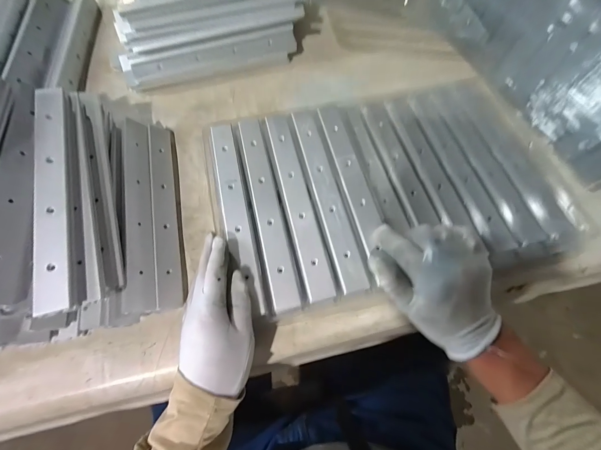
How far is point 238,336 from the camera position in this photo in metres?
0.26

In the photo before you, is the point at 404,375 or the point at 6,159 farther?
the point at 404,375

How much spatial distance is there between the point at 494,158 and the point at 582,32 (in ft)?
0.55

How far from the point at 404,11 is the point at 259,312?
549 millimetres

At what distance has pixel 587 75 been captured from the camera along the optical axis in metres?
0.35

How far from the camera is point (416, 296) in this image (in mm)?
281

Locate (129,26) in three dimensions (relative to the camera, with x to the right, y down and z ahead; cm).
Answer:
(-23.7, -27.6, 38.8)

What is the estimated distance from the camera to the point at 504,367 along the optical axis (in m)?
0.27

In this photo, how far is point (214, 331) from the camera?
0.835ft

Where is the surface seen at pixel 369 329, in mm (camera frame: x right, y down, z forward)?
(82, 126, 337)

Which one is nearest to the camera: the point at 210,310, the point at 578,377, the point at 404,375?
the point at 210,310

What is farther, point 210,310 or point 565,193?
point 565,193

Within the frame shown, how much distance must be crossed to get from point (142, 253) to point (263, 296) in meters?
0.15

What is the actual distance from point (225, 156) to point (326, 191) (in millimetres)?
140

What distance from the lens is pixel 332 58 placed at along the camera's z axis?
492mm

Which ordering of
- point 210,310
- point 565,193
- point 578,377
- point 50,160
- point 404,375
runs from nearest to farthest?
point 210,310 < point 50,160 < point 565,193 < point 404,375 < point 578,377

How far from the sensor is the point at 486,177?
0.38m

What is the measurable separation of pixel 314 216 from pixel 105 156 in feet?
0.86

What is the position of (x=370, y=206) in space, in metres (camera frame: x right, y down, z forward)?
(0.087, -0.022, 0.346)

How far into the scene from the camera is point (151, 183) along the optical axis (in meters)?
0.36

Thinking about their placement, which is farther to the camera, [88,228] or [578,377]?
[578,377]

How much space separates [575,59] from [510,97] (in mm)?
92

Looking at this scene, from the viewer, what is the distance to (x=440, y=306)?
0.879ft
